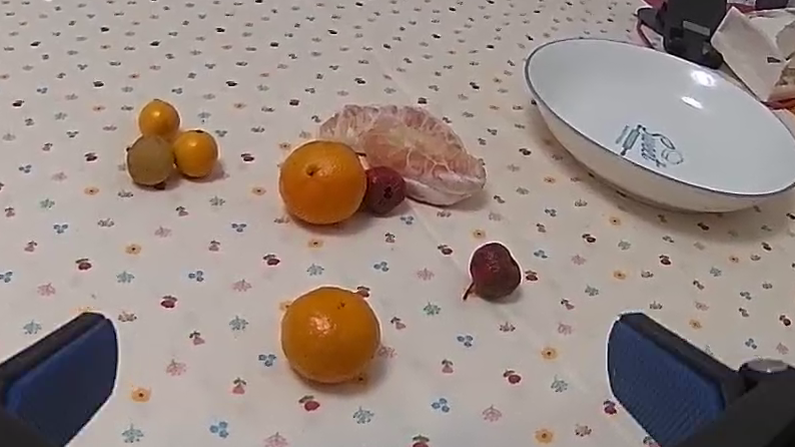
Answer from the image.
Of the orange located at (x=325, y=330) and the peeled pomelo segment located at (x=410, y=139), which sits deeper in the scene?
the peeled pomelo segment
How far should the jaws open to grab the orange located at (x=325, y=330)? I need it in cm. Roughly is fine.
4 cm
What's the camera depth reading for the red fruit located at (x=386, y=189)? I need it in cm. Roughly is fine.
39 cm
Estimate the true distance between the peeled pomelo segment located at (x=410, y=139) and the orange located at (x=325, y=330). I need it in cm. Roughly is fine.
17 cm
